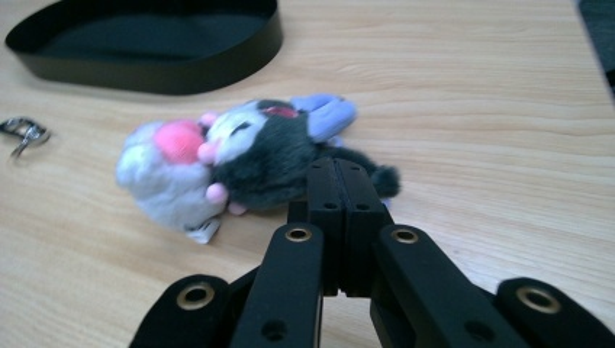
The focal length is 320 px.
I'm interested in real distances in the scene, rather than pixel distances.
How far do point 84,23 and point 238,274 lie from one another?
1.326 feet

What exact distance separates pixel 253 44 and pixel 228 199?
0.492 ft

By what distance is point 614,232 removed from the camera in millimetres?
143

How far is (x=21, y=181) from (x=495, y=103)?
0.331 metres

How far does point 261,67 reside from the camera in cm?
27.2

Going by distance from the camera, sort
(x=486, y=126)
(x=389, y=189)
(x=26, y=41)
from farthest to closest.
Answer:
(x=26, y=41) → (x=486, y=126) → (x=389, y=189)

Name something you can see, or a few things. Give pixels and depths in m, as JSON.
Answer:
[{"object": "toy", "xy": [240, 164], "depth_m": 0.146}]

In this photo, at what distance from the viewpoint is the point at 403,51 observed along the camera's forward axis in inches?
10.32

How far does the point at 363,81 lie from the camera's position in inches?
9.52

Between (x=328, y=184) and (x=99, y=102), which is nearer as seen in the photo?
(x=328, y=184)

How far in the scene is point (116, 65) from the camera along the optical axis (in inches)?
10.08

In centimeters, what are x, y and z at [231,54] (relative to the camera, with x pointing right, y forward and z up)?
(-5.9, 24.5, 9.3)

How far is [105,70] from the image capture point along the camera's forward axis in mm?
266

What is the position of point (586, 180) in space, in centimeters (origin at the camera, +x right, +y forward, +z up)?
(14.5, 16.2, -0.4)

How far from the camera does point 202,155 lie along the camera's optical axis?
0.151 metres

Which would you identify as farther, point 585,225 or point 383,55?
point 383,55

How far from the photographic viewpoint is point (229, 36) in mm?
314

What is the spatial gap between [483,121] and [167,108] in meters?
0.232
